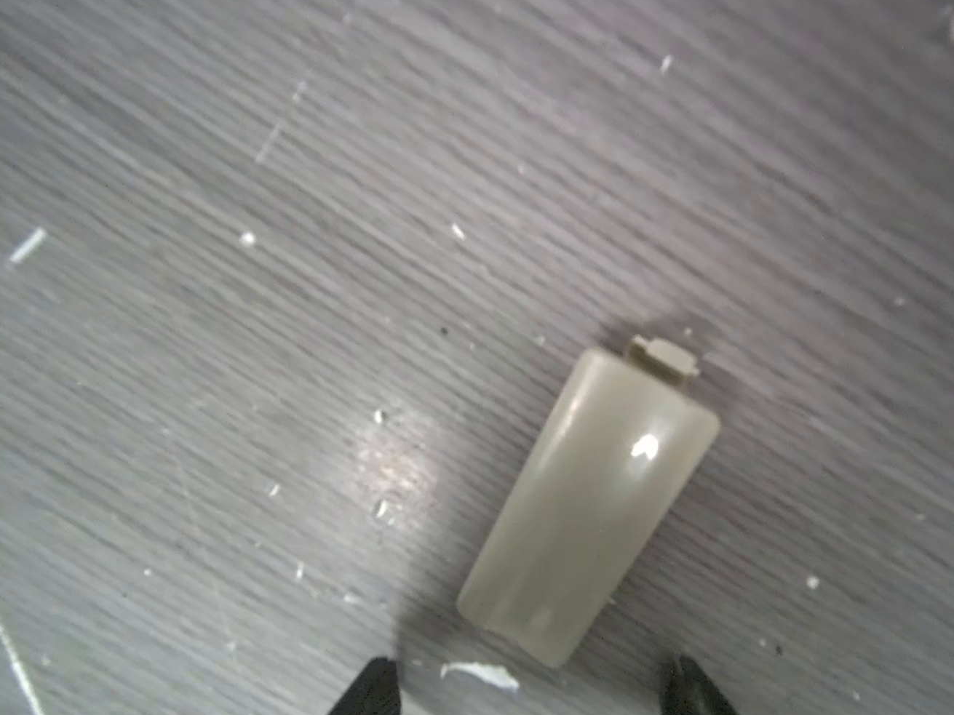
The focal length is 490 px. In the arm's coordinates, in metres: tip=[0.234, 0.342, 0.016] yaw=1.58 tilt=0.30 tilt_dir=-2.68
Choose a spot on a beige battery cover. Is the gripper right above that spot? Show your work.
Beige battery cover: at (538, 590)
Going straight down, the gripper lands at: (528, 668)
Gap right in the image ≈ 0.001 m
Gap up in the image ≈ 0.017 m
Image right, in the arm's axes = (cos(yaw), sin(yaw)) = (cos(1.58), sin(1.58)) = (-0.009, 1.000)
Image up, in the arm's axes = (-sin(yaw), cos(yaw)) = (-1.000, -0.009)
Move = gap right * image right + gap up * image up = 0.001 * (-0.009, 1.000) + 0.017 * (-1.000, -0.009) = (-0.017, 0.001) m
Target = tip + move = (0.234, 0.342) + (-0.017, 0.001) = (0.217, 0.343) m
Distance to move = sqrt((-0.017)^2 + 0.001^2) = 0.017 m
Lined up (within 0.02 m)? 0.017 < 0.02, so yes
